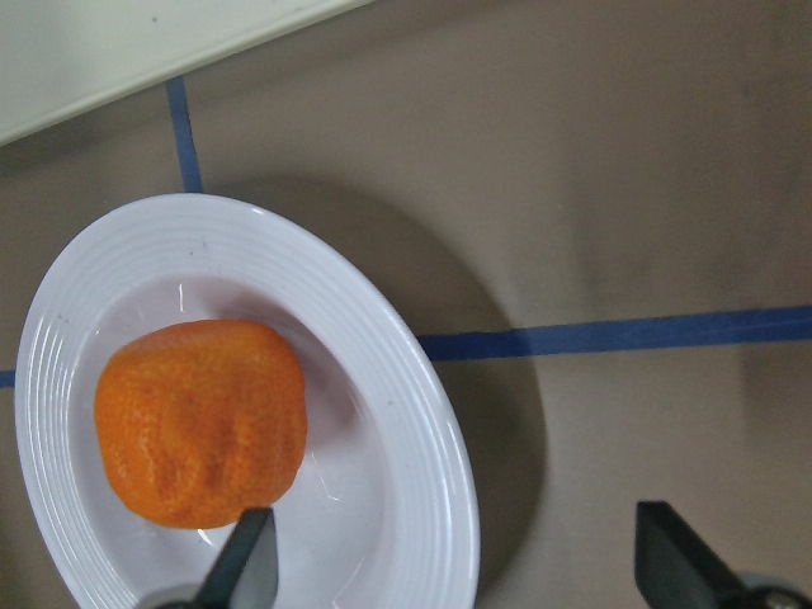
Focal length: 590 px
To drag the orange @ (201, 419) toward the centre of the photo, which way should it be pulled, left or right?
right
Would you disagree or agree that, from the camera's view, the orange @ (201, 419) is not on the gripper's right?
agree
